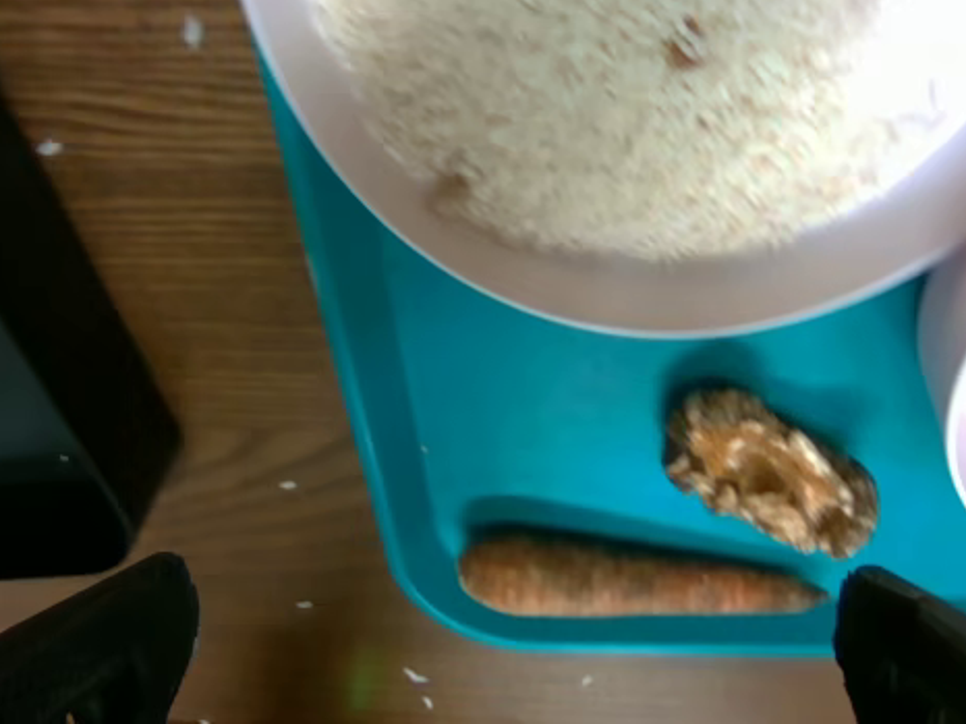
How far should the jaws open to grab the carrot in cm? Leave out the unit.
Answer: 2.2
How long is the carrot, as best you can tell in cm? Leave out the unit.
Answer: 12.8
Depth of the carrot from the viewer in cm? Leave out the unit.
Answer: 23.0
